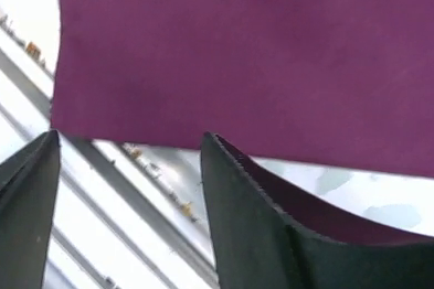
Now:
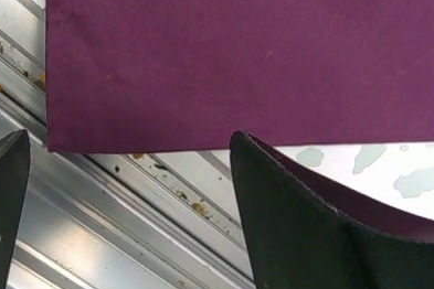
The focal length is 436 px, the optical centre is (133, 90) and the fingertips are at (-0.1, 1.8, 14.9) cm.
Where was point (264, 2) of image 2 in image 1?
[222, 33]
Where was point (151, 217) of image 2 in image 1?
[140, 207]
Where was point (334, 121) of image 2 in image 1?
[291, 140]
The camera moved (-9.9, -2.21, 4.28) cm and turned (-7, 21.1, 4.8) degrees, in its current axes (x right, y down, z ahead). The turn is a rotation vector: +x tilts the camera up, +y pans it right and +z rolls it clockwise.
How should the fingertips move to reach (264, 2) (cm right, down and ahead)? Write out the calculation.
In image 1: (222, 33)
Lens distortion: small
Corrected for the turn = (222, 33) rotated by (7, -21.1, -4.8) degrees = (52, -23)
Shift in x = 52 - 264 = -212 px
Pixels from centre = 52 - 133 = -81 px
Depth = (focal length · move right - pixels from centre · move ahead) / shift = (436 · (-9.9) - (-81) · 4.28) / (-212) = (-4316.4 - (-346.68)) / (-212) = -3969.72 / (-212) = 18.7 cm
Right of the camera = (x - centre x) · depth / focal length = (264 - 133) · 18.7 / 436 = 5.6 cm
Down from the camera = (y - centre y) · depth / focal length = (2 - 90) · 18.7 / 436 = -3.8 cm
Offset = (right, down, depth) - fingertips = (5.6, -3.8, 18.7) - (-0.1, 1.8, 14.9) = (5.7, -5.6, 3.8) cm
Between the fingers? no
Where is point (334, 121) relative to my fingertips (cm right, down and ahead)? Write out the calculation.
In image 1: (291, 140)
Lens distortion: small
Corrected for the turn = (291, 140) rotated by (7, -21.1, -4.8) degrees = (125, 79)
Shift in x = 125 - 334 = -209 px
Pixels from centre = 125 - 133 = -8 px
Depth = (focal length · move right - pixels from centre · move ahead) / shift = (436 · (-9.9) - (-8) · 4.28) / (-209) = (-4316.4 - (-34.24)) / (-209) = -4282.16 / (-209) = 20.5 cm
Right of the camera = (x - centre x) · depth / focal length = (334 - 133) · 20.5 / 436 = 9.5 cm
Down from the camera = (y - centre y) · depth / focal length = (121 - 90) · 20.5 / 436 = 1.5 cm
Offset = (right, down, depth) - fingertips = (9.5, 1.5, 20.5) - (-0.1, 1.8, 14.9) = (9.6, -0.3, 5.6) cm
Between the fingers? no
